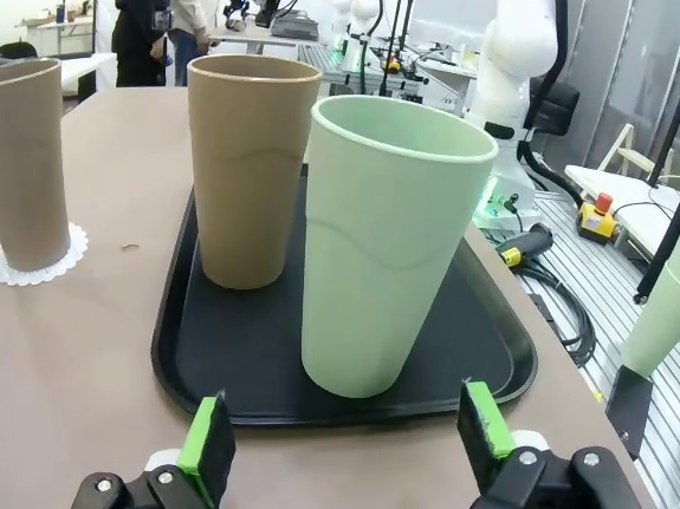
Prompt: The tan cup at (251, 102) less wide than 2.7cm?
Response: No.

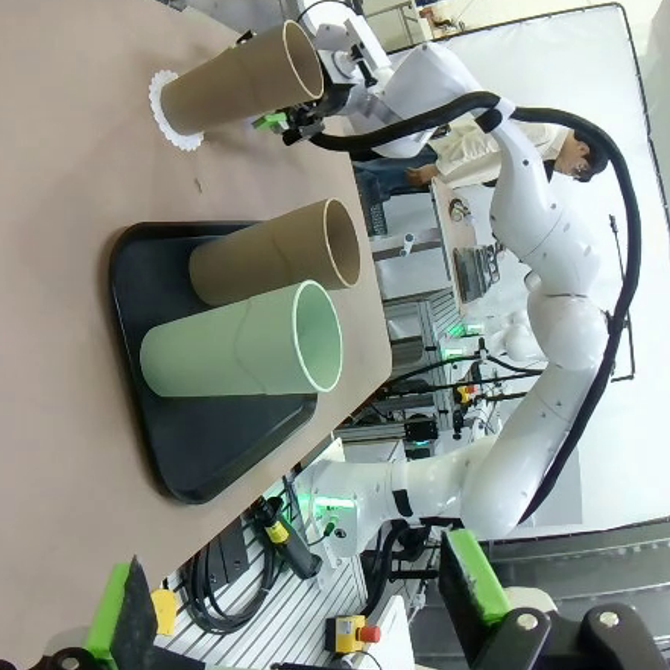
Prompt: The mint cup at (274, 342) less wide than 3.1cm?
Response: No.

